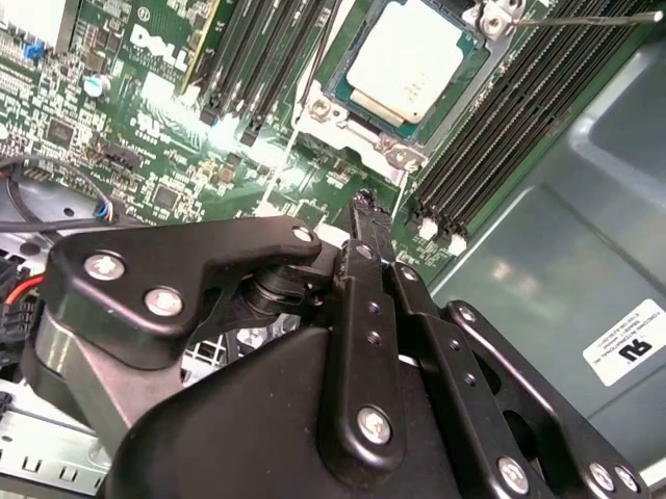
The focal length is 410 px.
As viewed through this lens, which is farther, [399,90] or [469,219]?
[469,219]

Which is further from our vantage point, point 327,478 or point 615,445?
point 615,445

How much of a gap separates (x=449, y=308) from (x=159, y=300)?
3.33 inches

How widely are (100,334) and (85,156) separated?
0.598 feet

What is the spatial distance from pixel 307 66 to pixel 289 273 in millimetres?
122

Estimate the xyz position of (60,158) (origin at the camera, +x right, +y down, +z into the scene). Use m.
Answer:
(-0.142, -0.047, 0.213)

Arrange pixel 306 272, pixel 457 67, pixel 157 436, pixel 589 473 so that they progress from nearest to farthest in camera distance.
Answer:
pixel 157 436 → pixel 589 473 → pixel 306 272 → pixel 457 67

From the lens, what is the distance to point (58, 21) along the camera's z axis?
0.17 m

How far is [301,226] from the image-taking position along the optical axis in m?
0.12

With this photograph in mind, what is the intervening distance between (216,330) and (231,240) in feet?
0.07

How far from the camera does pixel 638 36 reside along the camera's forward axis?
18.7 cm

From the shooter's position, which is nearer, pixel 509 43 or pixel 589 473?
pixel 589 473

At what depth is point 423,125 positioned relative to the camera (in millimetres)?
204

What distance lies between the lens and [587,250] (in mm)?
169

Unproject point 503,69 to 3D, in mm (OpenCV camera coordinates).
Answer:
(81, -85, 194)

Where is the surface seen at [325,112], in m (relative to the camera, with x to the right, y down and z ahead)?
(-0.003, -0.065, 0.197)

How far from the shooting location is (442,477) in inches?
2.70

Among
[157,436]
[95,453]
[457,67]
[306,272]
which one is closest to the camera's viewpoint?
[157,436]

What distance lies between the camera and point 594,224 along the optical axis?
0.17 m

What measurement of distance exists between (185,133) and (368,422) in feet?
0.61

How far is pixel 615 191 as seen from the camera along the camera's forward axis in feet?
0.56

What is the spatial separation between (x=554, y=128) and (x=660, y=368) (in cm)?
12.9

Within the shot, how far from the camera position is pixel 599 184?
17.9cm
